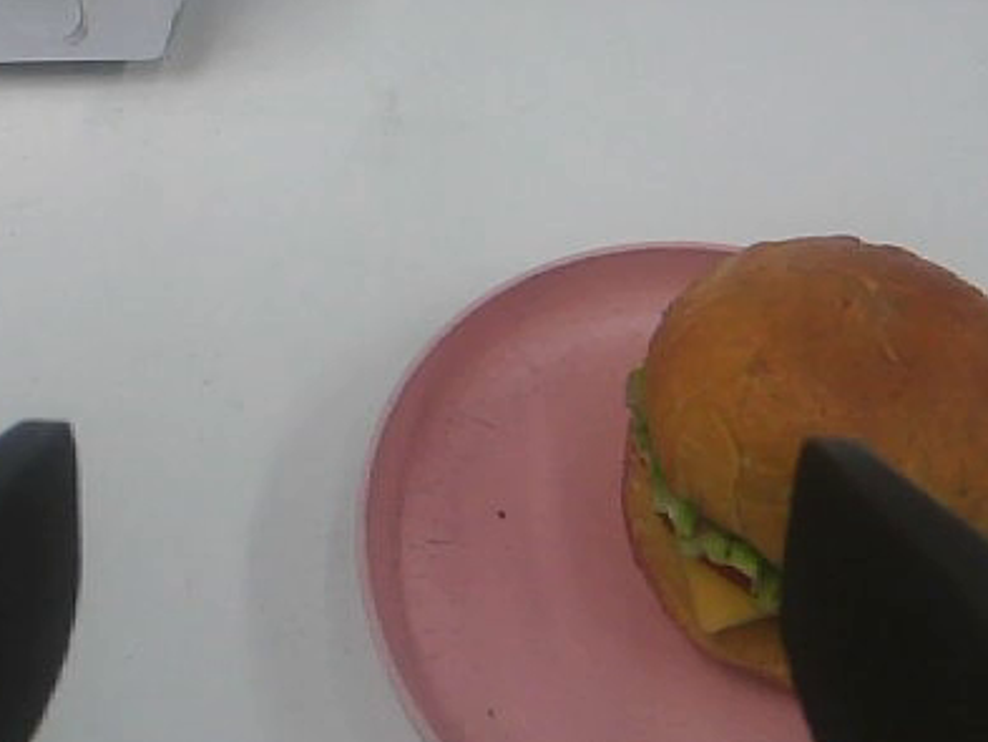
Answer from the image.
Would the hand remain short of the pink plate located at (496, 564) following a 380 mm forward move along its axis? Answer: No
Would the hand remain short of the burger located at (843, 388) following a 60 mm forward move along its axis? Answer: Yes
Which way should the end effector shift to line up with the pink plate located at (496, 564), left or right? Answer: Right, no doubt.
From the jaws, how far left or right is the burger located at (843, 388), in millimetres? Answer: Roughly 85 mm right for the burger located at (843, 388).
